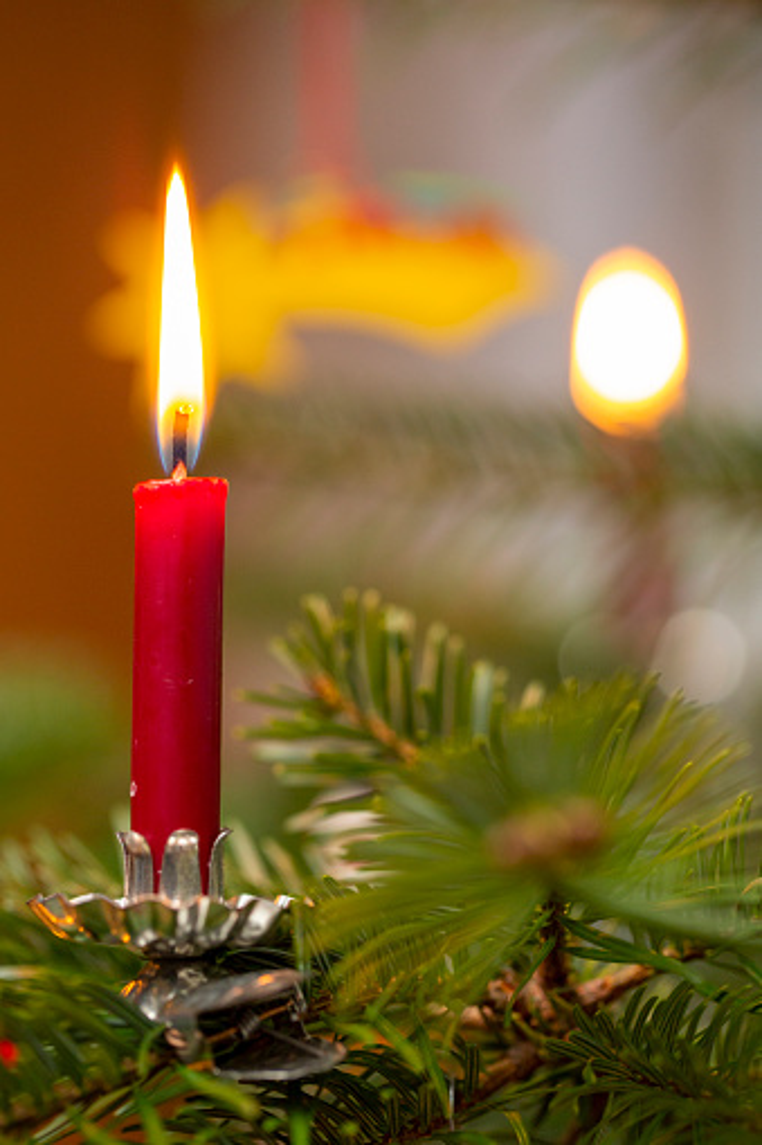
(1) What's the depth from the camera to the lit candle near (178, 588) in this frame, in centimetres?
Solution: 24 cm.
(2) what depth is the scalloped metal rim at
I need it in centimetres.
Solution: 23 cm.
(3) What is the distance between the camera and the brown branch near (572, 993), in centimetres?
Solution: 26 cm.
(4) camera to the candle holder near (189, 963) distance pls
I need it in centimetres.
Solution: 24 cm.
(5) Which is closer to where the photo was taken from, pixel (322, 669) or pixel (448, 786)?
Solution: Pixel (448, 786).
